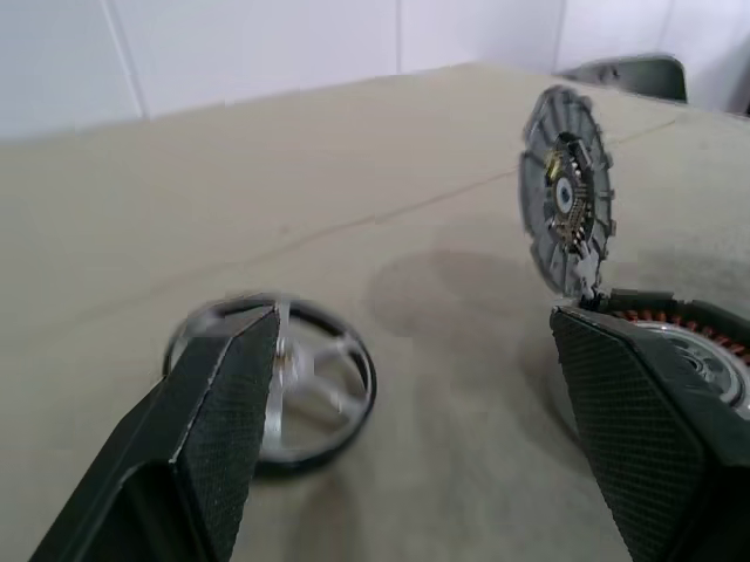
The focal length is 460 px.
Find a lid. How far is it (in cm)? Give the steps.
Position in the image: (566, 196)
Edges: (558, 85), (573, 297)
Size in the image = √((573 − 558)² + (297 − 85)²) = 213 px
Real size ≈ 8.5 cm
Depth = focal length × real size / size in the image = 460 × 8.5 / 213 = 18.4 cm
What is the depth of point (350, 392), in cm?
20.0
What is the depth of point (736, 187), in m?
0.38
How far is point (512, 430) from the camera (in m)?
0.19
